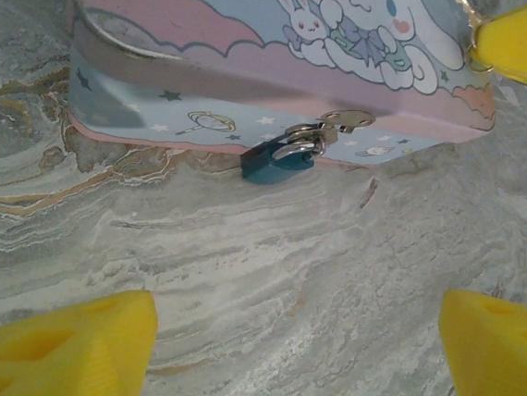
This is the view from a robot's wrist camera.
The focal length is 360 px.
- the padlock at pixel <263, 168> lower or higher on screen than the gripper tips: higher
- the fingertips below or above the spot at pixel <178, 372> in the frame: above
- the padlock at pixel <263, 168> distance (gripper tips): 7.6 cm
